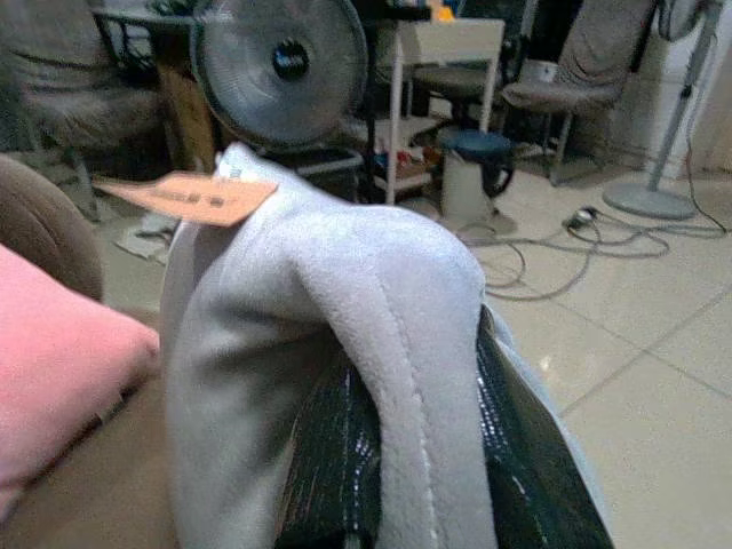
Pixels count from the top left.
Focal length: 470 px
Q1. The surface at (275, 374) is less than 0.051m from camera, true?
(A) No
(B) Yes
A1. (A) No

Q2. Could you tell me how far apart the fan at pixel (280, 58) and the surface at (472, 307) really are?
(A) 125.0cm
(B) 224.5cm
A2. (A) 125.0cm

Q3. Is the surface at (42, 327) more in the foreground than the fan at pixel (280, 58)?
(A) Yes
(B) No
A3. (A) Yes

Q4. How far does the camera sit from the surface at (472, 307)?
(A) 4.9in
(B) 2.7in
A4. (B) 2.7in

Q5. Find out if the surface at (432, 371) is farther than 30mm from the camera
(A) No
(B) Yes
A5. (B) Yes

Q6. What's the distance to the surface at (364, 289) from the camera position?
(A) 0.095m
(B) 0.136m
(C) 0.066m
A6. (C) 0.066m

